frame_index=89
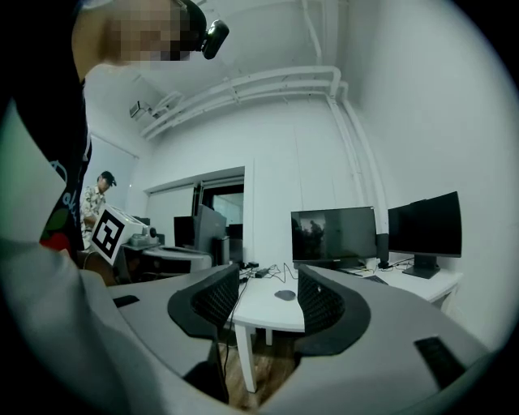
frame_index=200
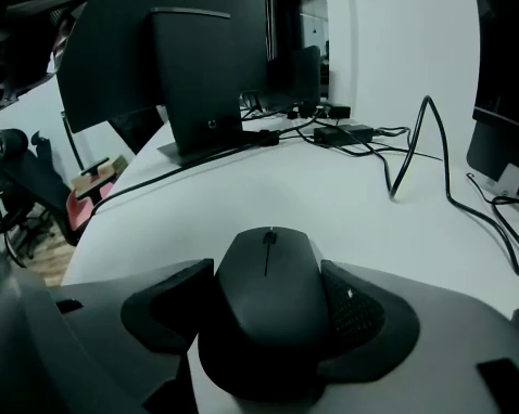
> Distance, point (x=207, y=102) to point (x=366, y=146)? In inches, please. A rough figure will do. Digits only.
13
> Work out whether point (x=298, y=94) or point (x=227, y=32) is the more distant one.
point (x=298, y=94)
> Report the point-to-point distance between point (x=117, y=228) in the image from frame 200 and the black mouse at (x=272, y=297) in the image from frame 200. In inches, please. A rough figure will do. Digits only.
7
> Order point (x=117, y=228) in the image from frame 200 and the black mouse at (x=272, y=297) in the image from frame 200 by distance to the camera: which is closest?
black mouse at (x=272, y=297) in the image from frame 200
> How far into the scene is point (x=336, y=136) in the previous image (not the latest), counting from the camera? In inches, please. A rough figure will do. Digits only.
44
